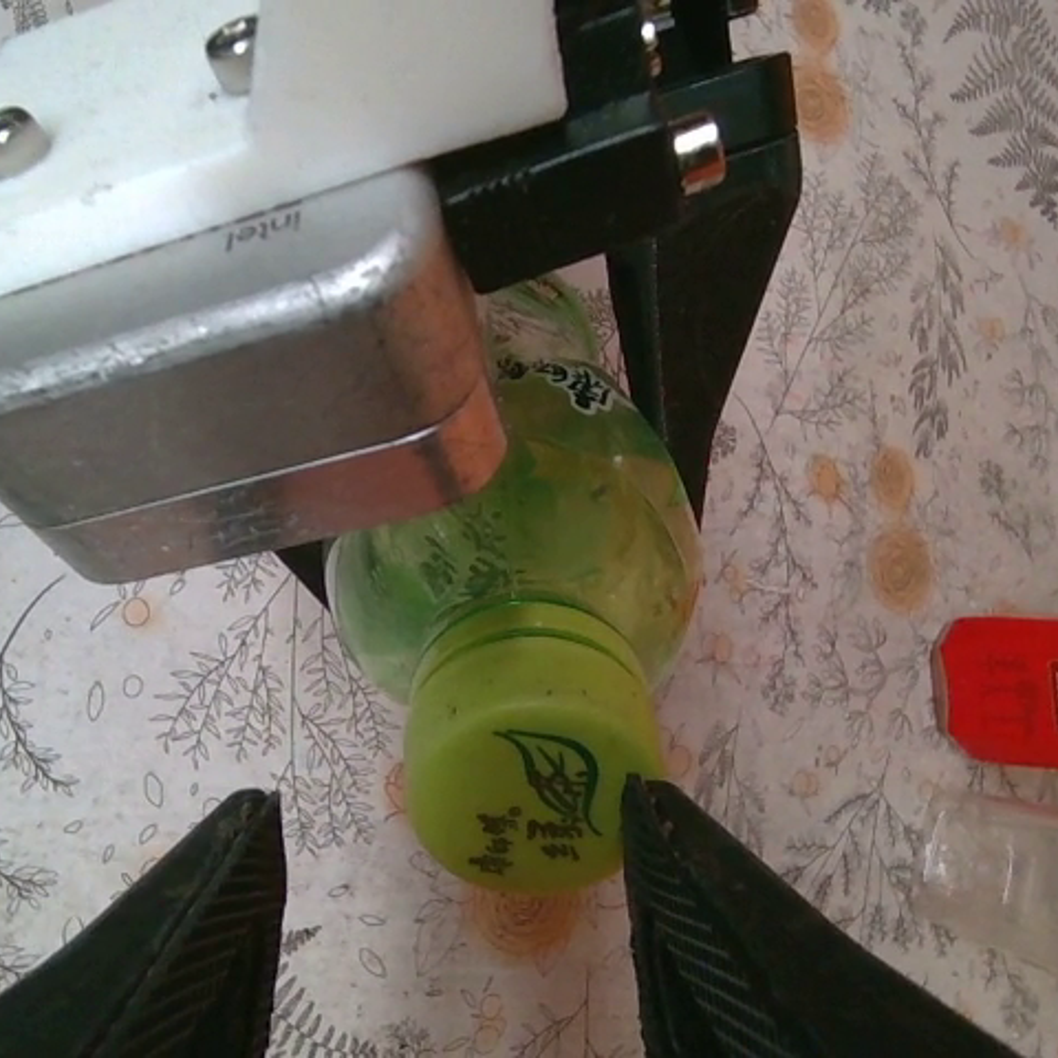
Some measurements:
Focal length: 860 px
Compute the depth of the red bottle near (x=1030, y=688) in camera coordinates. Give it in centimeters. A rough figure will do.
I'd estimate 33 cm.
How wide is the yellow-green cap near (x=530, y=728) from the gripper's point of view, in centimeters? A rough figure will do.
Roughly 3 cm.
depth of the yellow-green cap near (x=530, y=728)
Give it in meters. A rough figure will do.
It's roughly 0.09 m from the lens.
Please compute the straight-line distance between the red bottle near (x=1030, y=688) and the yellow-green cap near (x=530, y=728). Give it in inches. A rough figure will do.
13 in or so.
